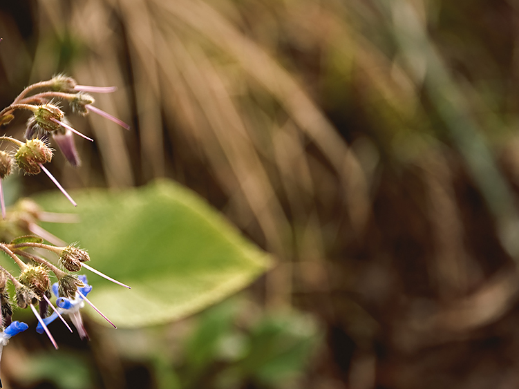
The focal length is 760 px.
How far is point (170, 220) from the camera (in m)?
0.221
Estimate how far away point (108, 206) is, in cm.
21.9
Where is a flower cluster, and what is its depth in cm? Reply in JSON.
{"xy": [30, 162], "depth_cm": 15.3}
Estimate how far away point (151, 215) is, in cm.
22.1
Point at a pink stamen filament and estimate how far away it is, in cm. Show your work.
Pixel: (104, 276)
Edges: (82, 264), (130, 288)
Size in pixels = sqrt((130 - 82)^2 + (288 - 264)^2) = 54 px
Physical size ≈ 1.1 cm
Distance from the camera = focal length * physical size / size in pixels = 760 * 1.1 / 54 = 15.5 cm
